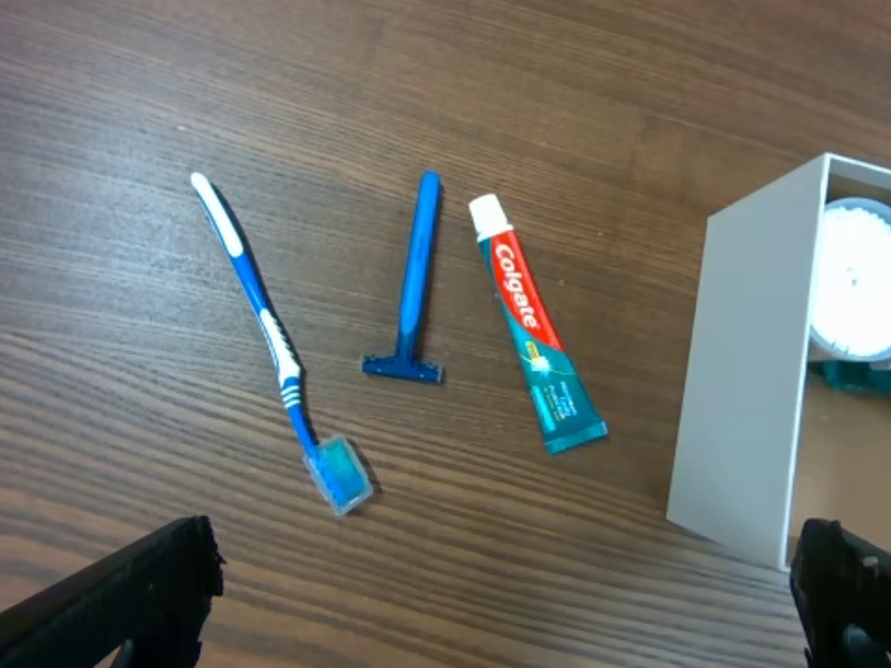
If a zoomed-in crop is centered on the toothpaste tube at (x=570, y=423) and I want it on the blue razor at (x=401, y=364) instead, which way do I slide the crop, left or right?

left

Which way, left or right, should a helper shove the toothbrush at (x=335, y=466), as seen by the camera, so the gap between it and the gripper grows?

left

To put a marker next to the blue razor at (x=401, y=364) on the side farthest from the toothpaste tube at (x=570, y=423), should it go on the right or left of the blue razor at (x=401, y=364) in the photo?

left

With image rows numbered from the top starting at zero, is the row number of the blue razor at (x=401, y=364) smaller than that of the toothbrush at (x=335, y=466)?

yes

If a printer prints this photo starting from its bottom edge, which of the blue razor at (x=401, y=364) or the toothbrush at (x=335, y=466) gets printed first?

the toothbrush

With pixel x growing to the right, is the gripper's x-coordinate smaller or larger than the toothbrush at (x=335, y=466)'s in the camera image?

larger

